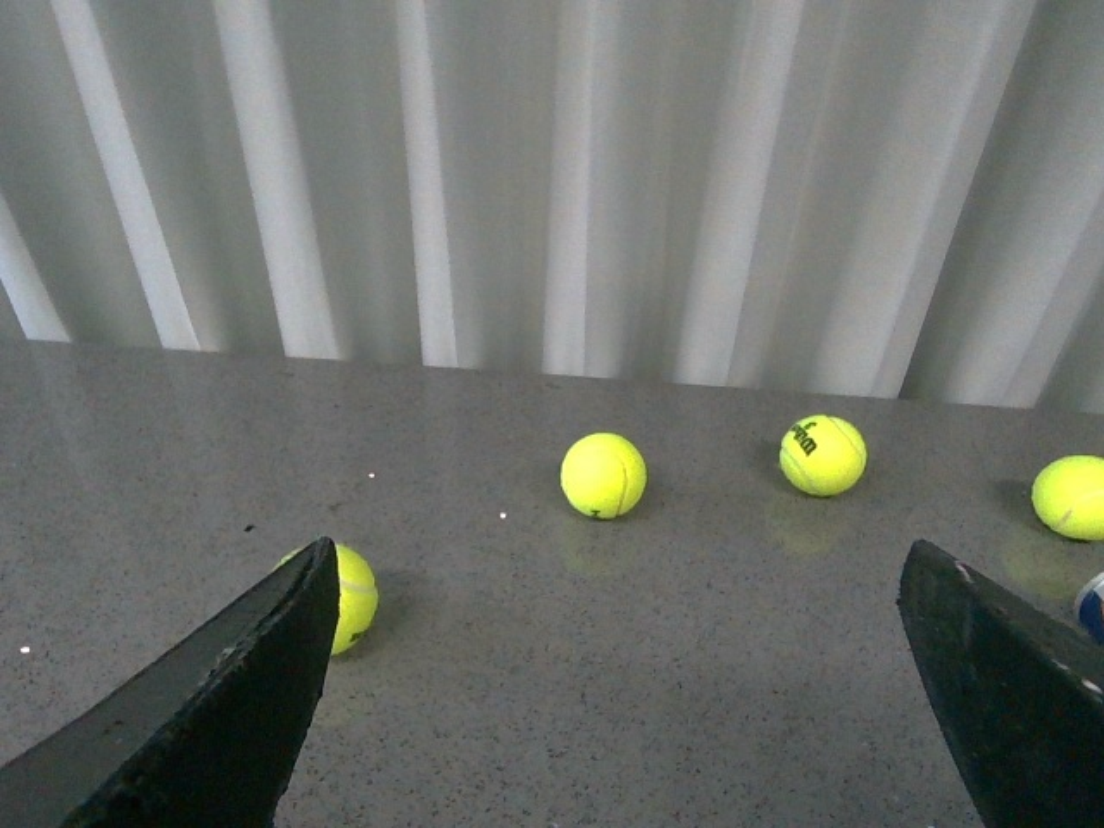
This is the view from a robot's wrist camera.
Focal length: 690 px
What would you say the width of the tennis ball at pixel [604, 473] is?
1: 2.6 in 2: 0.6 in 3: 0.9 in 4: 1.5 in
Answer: 1
